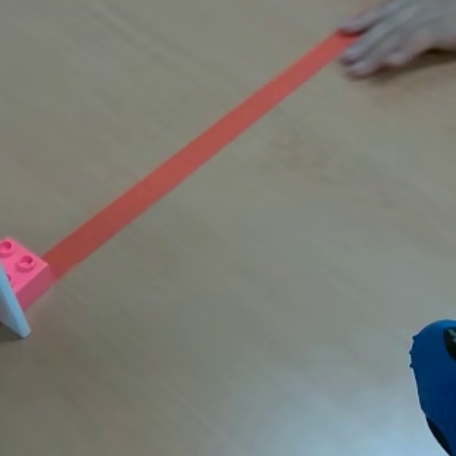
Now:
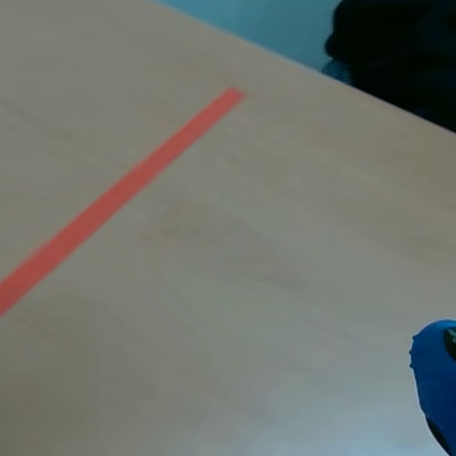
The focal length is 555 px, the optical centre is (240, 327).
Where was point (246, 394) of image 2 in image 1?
[361, 347]
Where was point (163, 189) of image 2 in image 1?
[284, 118]
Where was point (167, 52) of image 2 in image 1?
out of view
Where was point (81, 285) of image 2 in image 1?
[192, 213]
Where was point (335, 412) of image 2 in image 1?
out of view
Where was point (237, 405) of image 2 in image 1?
[351, 358]
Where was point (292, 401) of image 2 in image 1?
hidden
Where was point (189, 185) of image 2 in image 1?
[313, 115]
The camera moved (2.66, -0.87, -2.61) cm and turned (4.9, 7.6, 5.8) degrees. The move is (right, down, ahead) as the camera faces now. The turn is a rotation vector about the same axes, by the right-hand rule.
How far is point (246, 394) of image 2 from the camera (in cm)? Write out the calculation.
Match in image 1: (361, 347)
Lens distortion: small
Without the rotation = (361, 347) rotated by (-4.9, -7.6, -5.8) degrees = (290, 385)
Parallax in x = 290 - 246 = 44 px
Pixels from centre = 290 - 240 = 50 px
Depth = (focal length * move right - pixels from centre * move ahead) / parallax = (555 * 2.66 - 50 * (-2.61)) / 44 = (1476.3 - (-130.5)) / 44 = 1606.8 / 44 = 36.5 cm
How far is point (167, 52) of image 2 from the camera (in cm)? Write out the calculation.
Match in image 1: out of view, so can't triangulate
Estimated depth: about 57.7 cm
